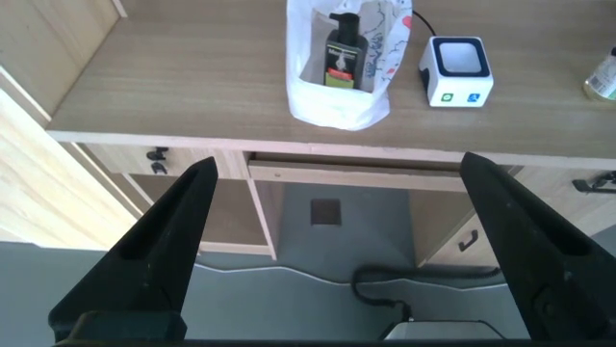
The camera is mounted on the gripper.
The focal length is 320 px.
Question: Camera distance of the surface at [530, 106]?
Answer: 56.8 centimetres

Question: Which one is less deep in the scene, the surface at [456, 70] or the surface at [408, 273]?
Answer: the surface at [456, 70]

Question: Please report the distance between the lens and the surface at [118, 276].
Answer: 7.4 centimetres

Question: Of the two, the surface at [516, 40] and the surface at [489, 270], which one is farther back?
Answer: the surface at [489, 270]

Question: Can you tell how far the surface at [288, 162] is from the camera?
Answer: 61.1 centimetres

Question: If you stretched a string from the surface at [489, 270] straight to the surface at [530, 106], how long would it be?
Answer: 76.6 centimetres

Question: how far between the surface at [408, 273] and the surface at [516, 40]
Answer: 77.7 centimetres

